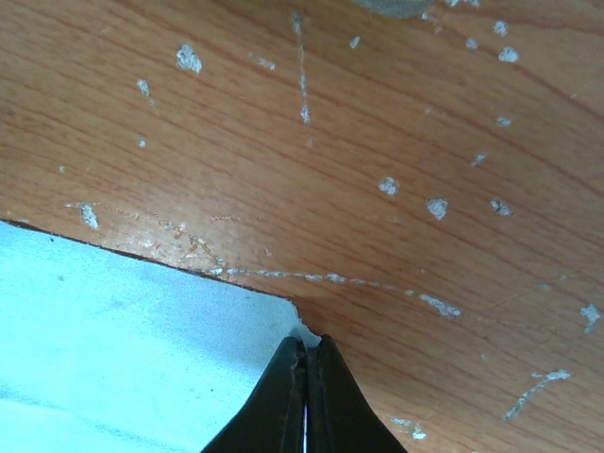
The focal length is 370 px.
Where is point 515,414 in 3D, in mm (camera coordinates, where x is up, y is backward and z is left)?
(-50, -96, -56)

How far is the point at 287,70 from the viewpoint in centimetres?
7.9

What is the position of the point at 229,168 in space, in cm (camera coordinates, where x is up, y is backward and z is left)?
(1.3, -8.6, 1.7)

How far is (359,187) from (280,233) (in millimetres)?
21

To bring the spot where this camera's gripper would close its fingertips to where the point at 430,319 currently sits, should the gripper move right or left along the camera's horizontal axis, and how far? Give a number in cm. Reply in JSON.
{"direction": "right", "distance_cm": 3.0}

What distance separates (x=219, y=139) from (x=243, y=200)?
1.5 cm

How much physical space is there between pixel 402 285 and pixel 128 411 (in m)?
0.087

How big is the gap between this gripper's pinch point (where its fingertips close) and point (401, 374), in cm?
2.5

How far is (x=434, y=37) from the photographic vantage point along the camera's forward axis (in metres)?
0.074

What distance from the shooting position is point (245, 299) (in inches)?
3.69

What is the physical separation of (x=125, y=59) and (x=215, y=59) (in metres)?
0.021

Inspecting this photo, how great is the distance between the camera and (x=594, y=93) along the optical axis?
0.074 metres

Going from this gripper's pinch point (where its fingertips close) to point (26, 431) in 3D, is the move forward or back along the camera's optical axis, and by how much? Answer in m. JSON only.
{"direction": "forward", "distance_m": 0.017}

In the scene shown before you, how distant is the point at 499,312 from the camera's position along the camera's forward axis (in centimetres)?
8.9

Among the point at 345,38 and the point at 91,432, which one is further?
the point at 91,432

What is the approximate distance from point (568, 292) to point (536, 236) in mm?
16

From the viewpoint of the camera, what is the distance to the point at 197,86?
8.1 centimetres

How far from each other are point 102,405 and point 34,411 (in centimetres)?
2.3

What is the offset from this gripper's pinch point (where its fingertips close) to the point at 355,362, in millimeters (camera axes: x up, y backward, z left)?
(-3, -1, -13)

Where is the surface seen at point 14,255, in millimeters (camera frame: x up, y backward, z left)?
(-8, -97, 76)

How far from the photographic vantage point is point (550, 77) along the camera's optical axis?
74 millimetres

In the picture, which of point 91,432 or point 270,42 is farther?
point 91,432

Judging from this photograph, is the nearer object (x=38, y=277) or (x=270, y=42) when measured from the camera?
(x=270, y=42)

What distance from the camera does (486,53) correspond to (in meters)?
0.074

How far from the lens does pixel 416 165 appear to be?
0.267ft
